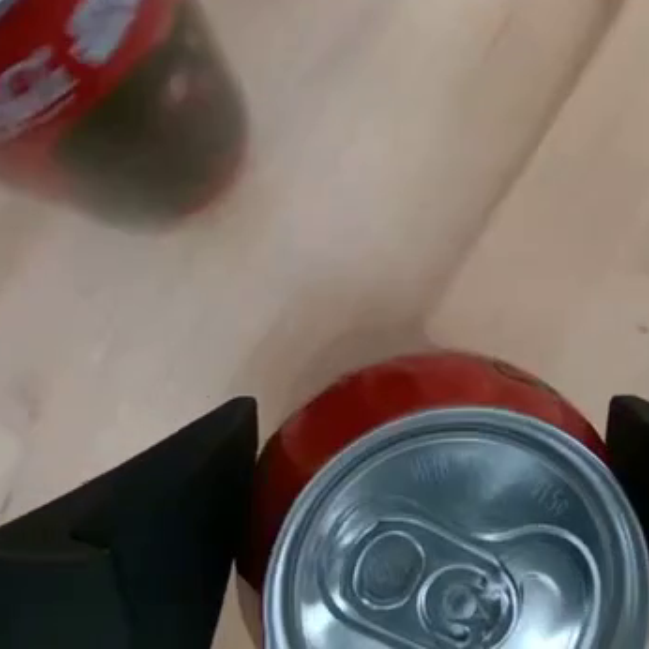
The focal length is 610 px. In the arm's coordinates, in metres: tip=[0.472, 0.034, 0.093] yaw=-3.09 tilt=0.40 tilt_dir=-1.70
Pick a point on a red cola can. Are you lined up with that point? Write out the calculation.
Red cola can: at (436, 518)
Where the gripper would land: (441, 418)
Offset right in the picture ≈ -0.006 m
Offset up in the picture ≈ -0.010 m
Picture right, in the arm's axes = (cos(yaw), sin(yaw)) = (cos(-3.09), sin(-3.09)) = (-0.999, -0.052)
Picture up, in the arm's axes = (-sin(yaw), cos(yaw)) = (0.052, -0.999)
Move = offset right × picture right + offset up × picture up = -0.006 × (-0.999, -0.052) + (-0.010) × (0.052, -0.999) = (0.005, 0.010) m
New position = tip + move = (0.472, 0.034) + (0.005, 0.010) = (0.477, 0.044) m
Distance to move = √(0.005² + 0.010²) = 0.011 m
Lined up (within 0.02 m)? 0.011 < 0.02, so yes
